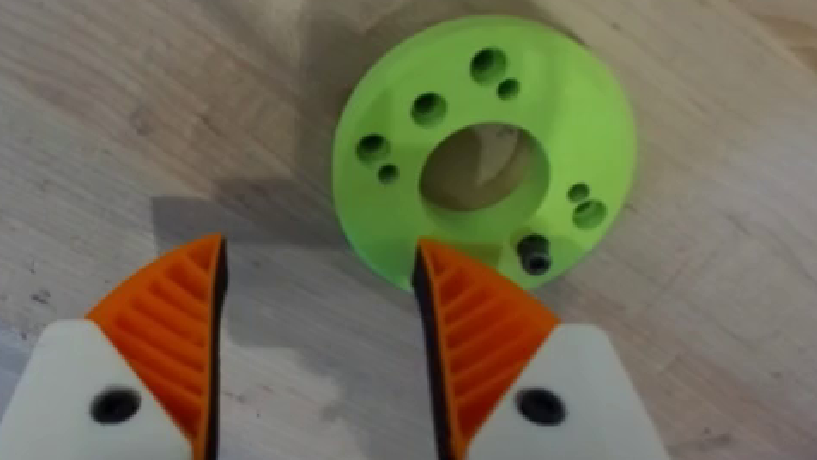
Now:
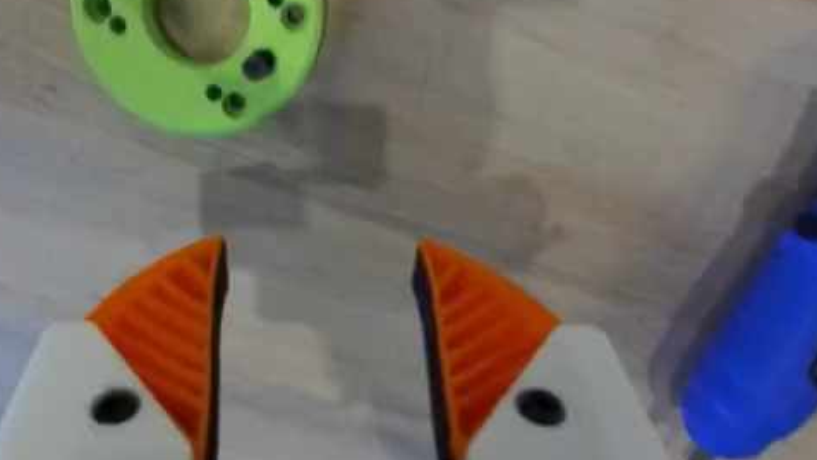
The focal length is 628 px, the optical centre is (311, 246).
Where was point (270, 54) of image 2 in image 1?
[545, 239]
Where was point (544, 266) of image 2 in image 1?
out of view
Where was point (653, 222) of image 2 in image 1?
[814, 452]
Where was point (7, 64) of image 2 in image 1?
[218, 154]
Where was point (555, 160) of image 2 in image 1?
[754, 382]
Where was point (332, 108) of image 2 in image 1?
[558, 285]
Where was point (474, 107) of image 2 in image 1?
[703, 318]
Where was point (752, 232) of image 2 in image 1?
out of view
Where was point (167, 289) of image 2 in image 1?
on the gripper
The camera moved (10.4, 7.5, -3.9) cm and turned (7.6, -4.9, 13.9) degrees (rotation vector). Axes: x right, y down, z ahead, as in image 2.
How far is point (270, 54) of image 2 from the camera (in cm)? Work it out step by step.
Same point in image 1: (545, 239)
Lens distortion: small
Without the rotation = (545, 239) rotated by (-7.6, 4.9, -13.9) degrees = (609, 258)
Disparity in x = 609 - 270 = 339 px
Pixels from centre = 609 - 311 = 298 px
Depth = (focal length · move right - pixels from centre · move ahead) / disparity = (628 · 10.4 - 298 · (-3.9)) / 339 = (6531.2 - (-1162.2)) / 339 = 7693.4 / 339 = 22.7 cm
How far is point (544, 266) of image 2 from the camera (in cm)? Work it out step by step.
Same point in image 1: out of view, so can't triangulate
Estimated depth ≈ 28.3 cm
